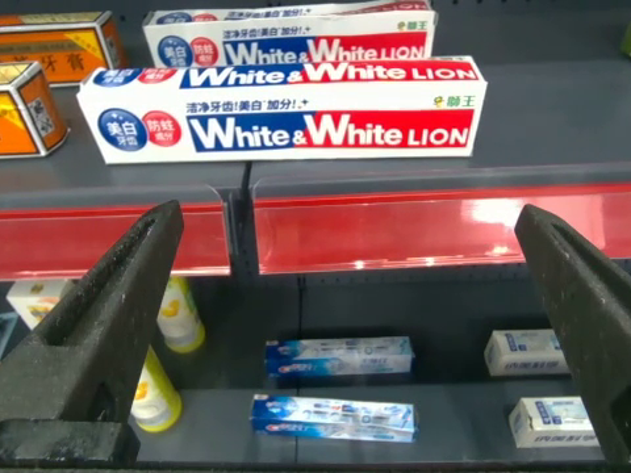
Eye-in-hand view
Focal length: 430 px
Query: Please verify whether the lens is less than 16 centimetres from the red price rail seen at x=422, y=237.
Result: no
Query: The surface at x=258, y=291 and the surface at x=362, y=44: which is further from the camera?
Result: the surface at x=258, y=291
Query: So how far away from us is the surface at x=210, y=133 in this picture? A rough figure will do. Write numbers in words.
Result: twenty-three centimetres
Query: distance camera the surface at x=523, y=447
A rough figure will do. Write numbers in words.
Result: fifty-two centimetres
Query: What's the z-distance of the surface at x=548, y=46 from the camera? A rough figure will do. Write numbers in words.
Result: thirty-five centimetres
